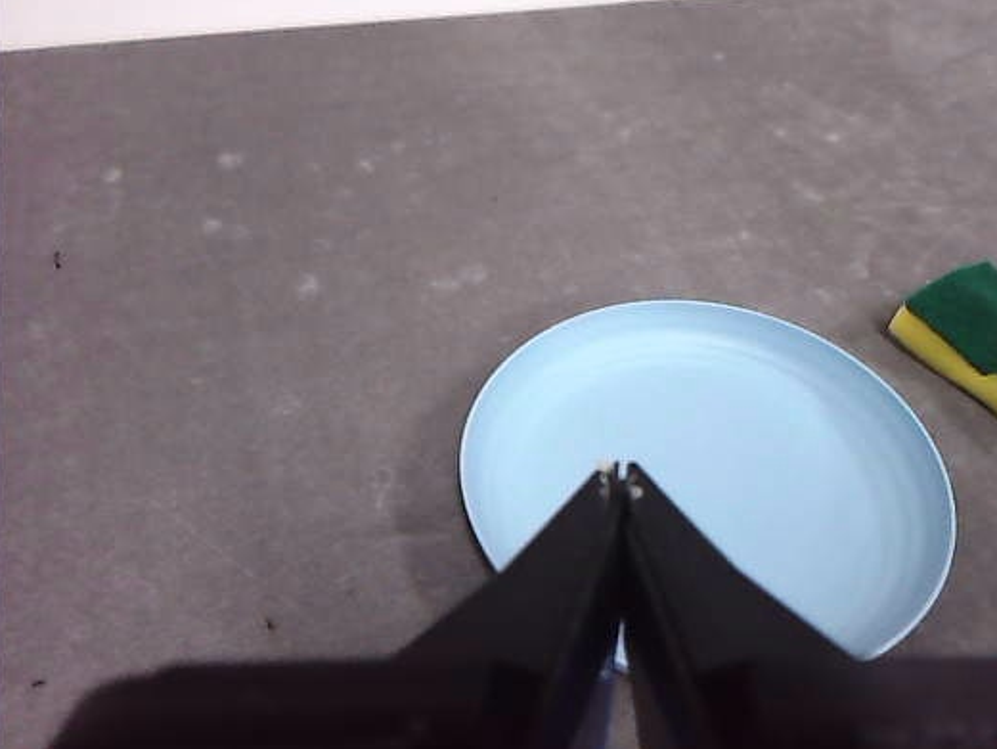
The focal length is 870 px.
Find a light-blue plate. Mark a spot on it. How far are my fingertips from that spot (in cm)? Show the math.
Where the fingertips would meet: at (618, 493), depth ≈ 13.3 cm
Light-blue plate: at (798, 460), depth ≈ 39.6 cm
Forward = object depth − fingertip depth = 39.6 − 13.3 = 26.3 cm
Right of the fingertips ≈ 8.2 cm
Down from the fingertips ≈ 3.8 cm
Total distance = √(forward² + right² + down²) = √(26.3² + 8.2² + 3.8²) = 27.8 cm
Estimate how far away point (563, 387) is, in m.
0.414
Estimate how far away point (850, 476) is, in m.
0.388
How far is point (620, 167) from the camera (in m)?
0.596
